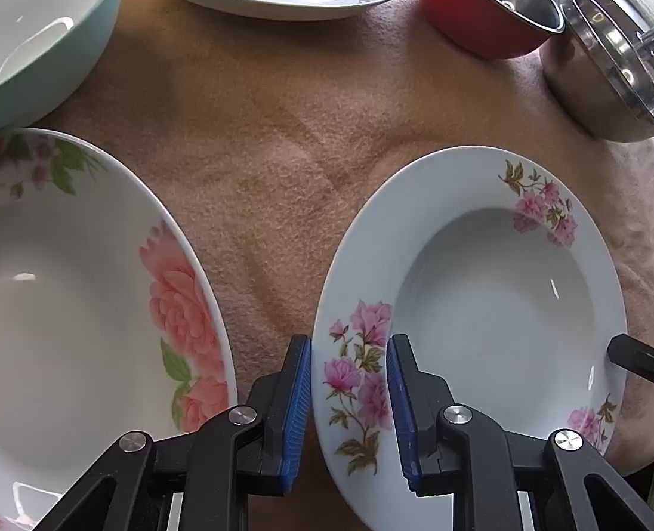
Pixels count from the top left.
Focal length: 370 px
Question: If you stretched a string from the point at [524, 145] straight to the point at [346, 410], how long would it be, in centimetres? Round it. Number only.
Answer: 19

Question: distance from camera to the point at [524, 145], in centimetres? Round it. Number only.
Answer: 20

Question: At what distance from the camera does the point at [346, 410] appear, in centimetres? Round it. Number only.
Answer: 12

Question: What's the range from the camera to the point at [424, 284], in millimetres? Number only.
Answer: 153

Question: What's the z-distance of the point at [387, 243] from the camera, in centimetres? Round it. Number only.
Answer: 13

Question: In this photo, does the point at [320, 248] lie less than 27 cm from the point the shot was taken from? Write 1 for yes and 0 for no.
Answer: 1

